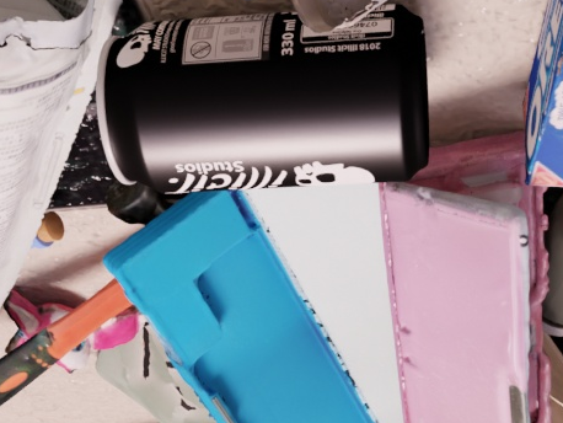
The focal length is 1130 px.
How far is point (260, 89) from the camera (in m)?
0.490
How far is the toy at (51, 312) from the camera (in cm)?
80.7
